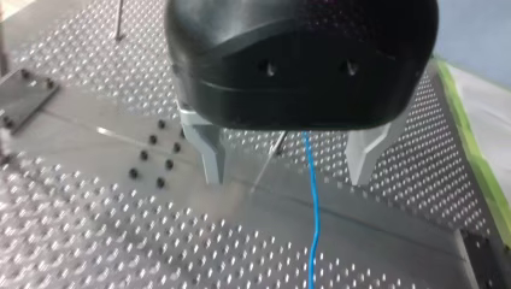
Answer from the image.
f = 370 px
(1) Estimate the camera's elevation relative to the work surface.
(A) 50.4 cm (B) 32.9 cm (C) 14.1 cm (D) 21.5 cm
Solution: B
